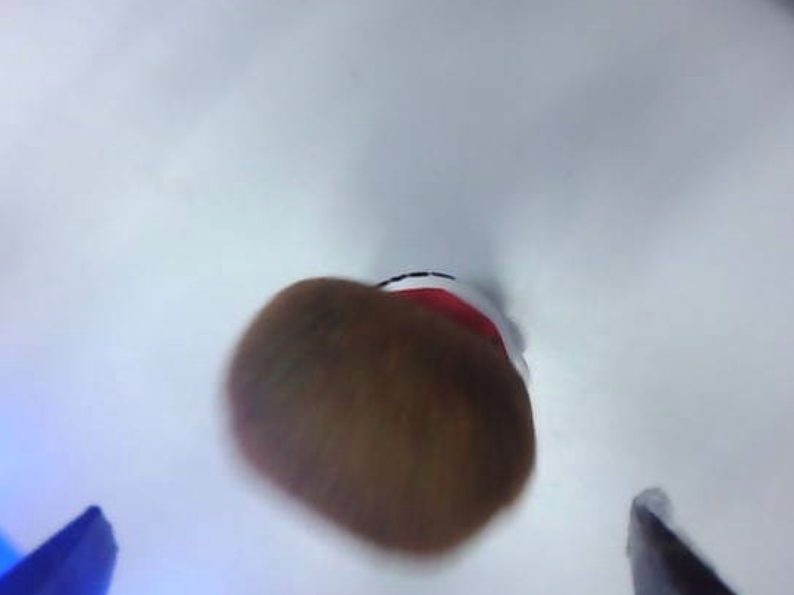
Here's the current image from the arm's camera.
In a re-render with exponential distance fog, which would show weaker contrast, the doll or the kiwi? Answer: the doll
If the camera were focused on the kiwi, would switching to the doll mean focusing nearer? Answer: no
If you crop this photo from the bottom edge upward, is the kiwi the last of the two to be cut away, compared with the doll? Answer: no
